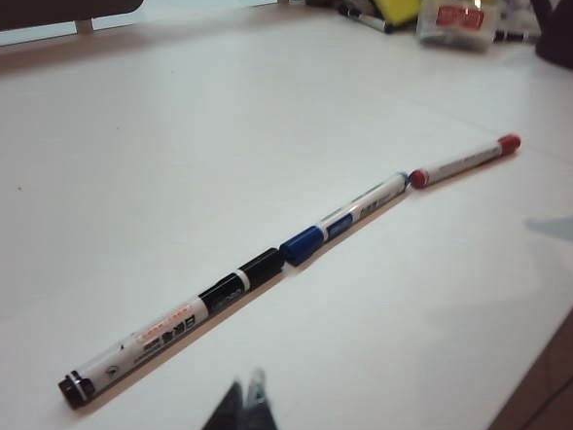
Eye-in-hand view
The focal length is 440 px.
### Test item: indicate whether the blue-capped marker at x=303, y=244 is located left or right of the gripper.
right

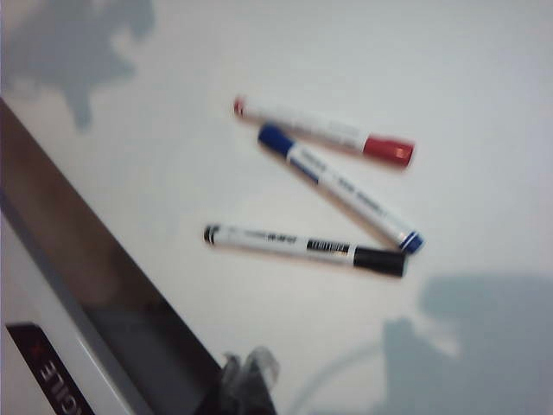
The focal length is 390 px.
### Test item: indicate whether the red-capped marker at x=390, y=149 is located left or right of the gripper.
right

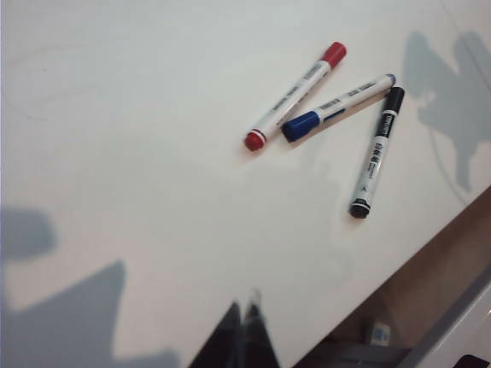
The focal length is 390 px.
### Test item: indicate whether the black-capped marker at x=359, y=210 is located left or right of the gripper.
right

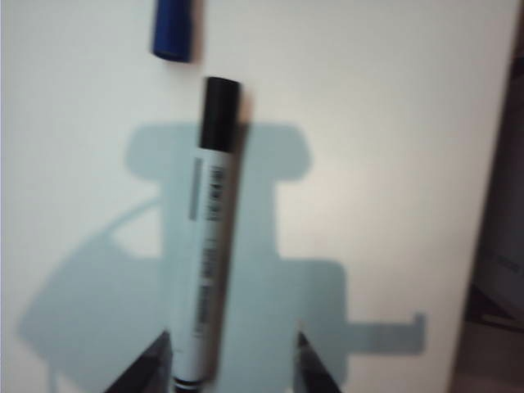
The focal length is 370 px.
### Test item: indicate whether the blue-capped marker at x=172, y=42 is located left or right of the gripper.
left

